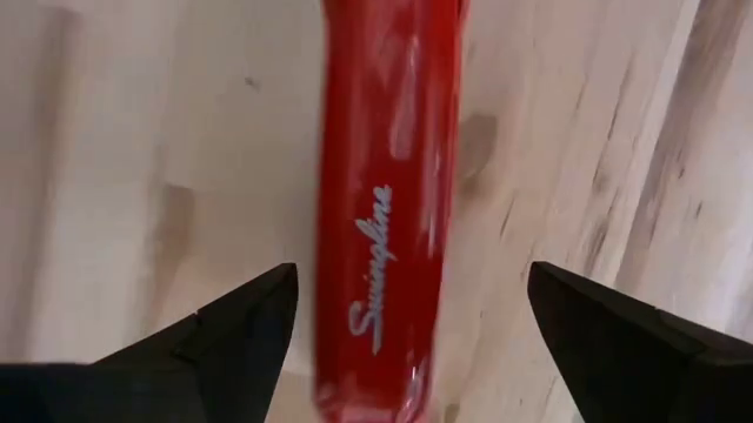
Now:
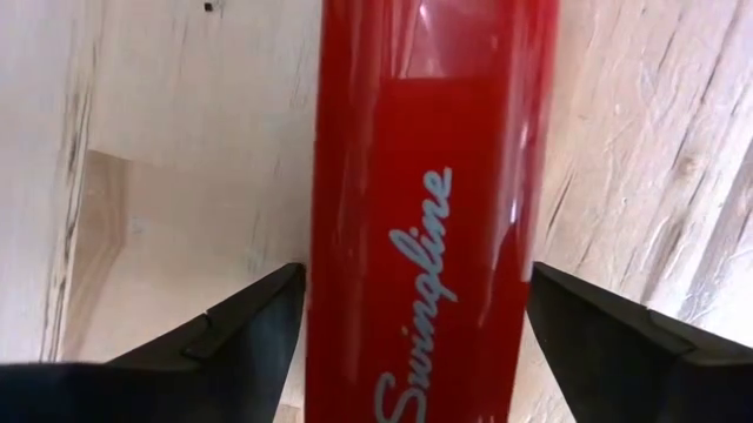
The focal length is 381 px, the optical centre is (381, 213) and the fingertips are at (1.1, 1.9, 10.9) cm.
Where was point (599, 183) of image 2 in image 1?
[537, 200]
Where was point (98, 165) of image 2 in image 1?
[170, 195]
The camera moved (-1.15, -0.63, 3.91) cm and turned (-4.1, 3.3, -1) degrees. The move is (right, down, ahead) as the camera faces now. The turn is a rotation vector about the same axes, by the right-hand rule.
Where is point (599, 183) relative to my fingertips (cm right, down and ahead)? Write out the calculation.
Match in image 1: (537, 200)
Lens distortion: small
Without the rotation = (537, 200) rotated by (4.1, -3.3, 1) degrees = (513, 176)
Disparity in x = 513 - 599 = -86 px
Pixels from centre = 513 - 381 = 132 px
Depth = (focal length * move right - pixels from centre * move ahead) / disparity = (381 * (-1.15) - 132 * 3.91) / (-86) = (-438.15 - 516.12) / (-86) = -954.27 / (-86) = 11.1 cm
Right of the camera = (x - centre x) * depth / focal length = (599 - 381) * 11.1 / 381 = 6.4 cm
Down from the camera = (y - centre y) * depth / focal length = (183 - 213) * 11.1 / 381 = -0.9 cm
Offset = (right, down, depth) - fingertips = (6.4, -0.9, 11.1) - (1.1, 1.9, 10.9) = (5.3, -2.8, 0.2) cm
Would closing now pinch that exact spot? no
